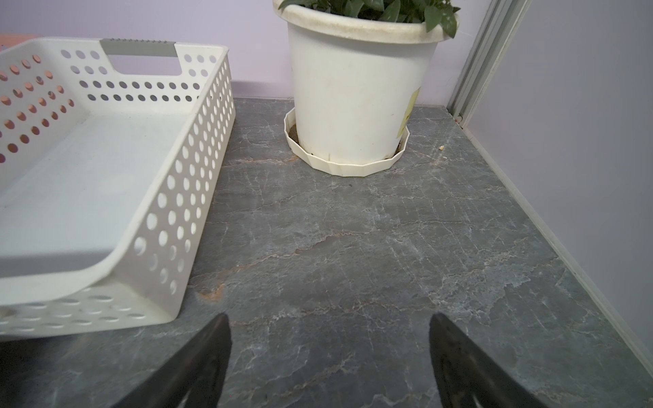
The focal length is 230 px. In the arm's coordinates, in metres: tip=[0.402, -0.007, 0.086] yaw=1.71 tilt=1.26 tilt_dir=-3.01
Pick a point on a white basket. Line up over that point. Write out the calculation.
White basket: pixel (114, 143)
Going straight down, the gripper lands at: (324, 369)
Error right in the picture ≈ -0.252 m
Error up in the picture ≈ 0.198 m
Picture right, in the arm's axes = (cos(yaw), sin(yaw)) = (cos(1.71), sin(1.71)) = (-0.139, 0.990)
Picture up, in the arm's axes = (-sin(yaw), cos(yaw)) = (-0.990, -0.139)
Move = error right * picture right + error up * picture up = -0.252 * (-0.139, 0.990) + 0.198 * (-0.990, -0.139) = (-0.161, -0.277) m
Goal = tip + move = (0.402, -0.007) + (-0.161, -0.277) = (0.241, -0.284) m
Length of the move = sqrt((-0.161)^2 + (-0.277)^2) = 0.320 m
Already lined up (within 0.02 m)? 0.320 >= 0.02, so no
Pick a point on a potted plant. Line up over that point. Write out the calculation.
Potted plant: pixel (361, 44)
Going straight down, the gripper lands at: (324, 369)
Error right in the picture ≈ 0.018 m
Error up in the picture ≈ 0.153 m
Picture right, in the arm's axes = (cos(yaw), sin(yaw)) = (cos(1.71), sin(1.71)) = (-0.139, 0.990)
Picture up, in the arm's axes = (-sin(yaw), cos(yaw)) = (-0.990, -0.139)
Move = error right * picture right + error up * picture up = 0.018 * (-0.139, 0.990) + 0.153 * (-0.990, -0.139) = (-0.154, -0.003) m
Goal = tip + move = (0.402, -0.007) + (-0.154, -0.003) = (0.248, -0.010) m
Length of the move = sqrt((-0.154)^2 + (-0.003)^2) = 0.154 m
Already lined up (within 0.02 m)? 0.154 >= 0.02, so no
